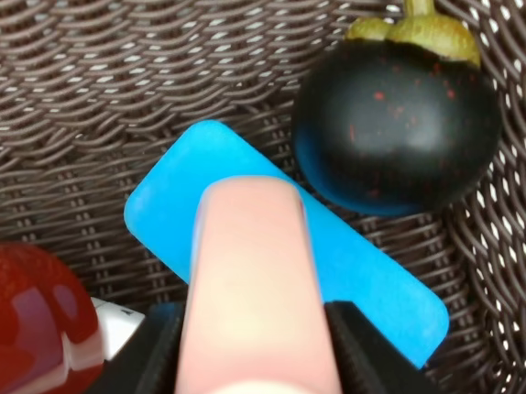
Input: Could you tell me whether the dark mangosteen would fit into a gap 9.3 cm wide?
Output: Yep.
Input: checking depth order, the dark mangosteen or the blue eraser nearer the camera? Use a full sentence.
Output: In this photo, of the dark mangosteen and the blue eraser, the one closer to the camera is the dark mangosteen.
